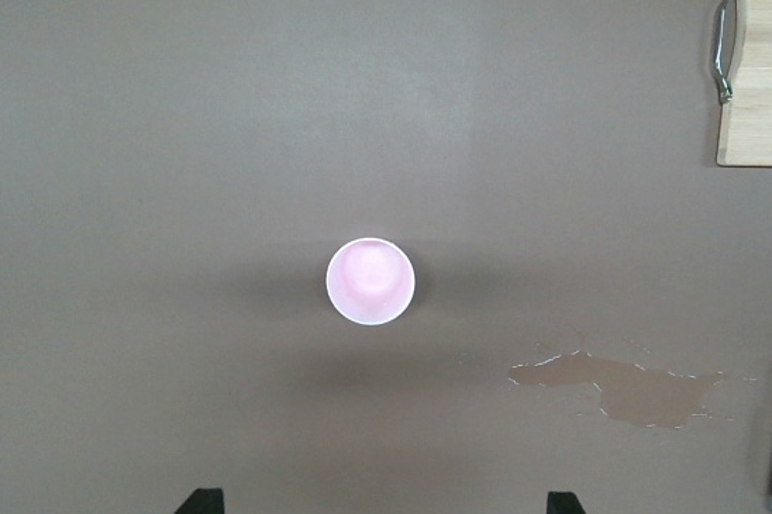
Q1. How broad is the pink cup? I need it in cm. Say it as you would aloud.
A1. Eight centimetres

Q2. Could you estimate how far the pink cup is from the camera? I need it in cm. Say it as you would aloud.
A2. Fifty-five centimetres

